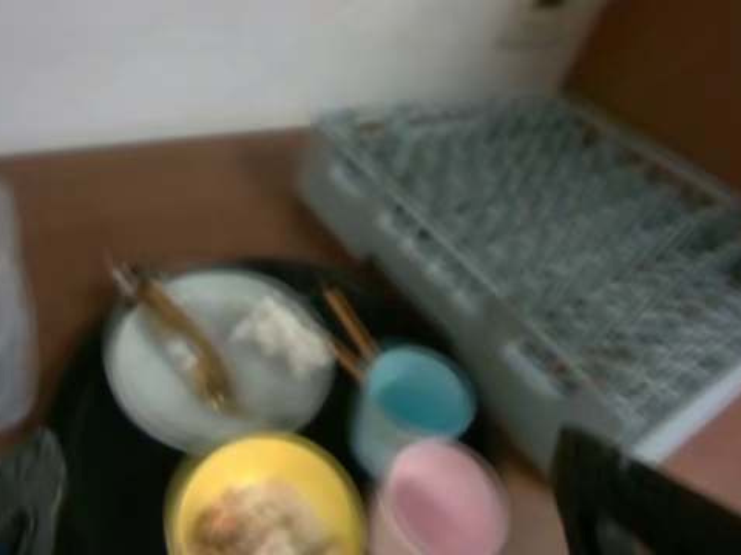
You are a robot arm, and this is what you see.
What advance is still needed to bring the fingertips level with the yellow bowl near (x=284, y=457)? Tell me briefly.
=> 19.7 centimetres or so.
Aligning with the yellow bowl near (x=284, y=457). Lateral correction? Vertical correction? Answer in a sentence.
=> You'd go 1.9 centimetres to the left and 20.2 centimetres down.
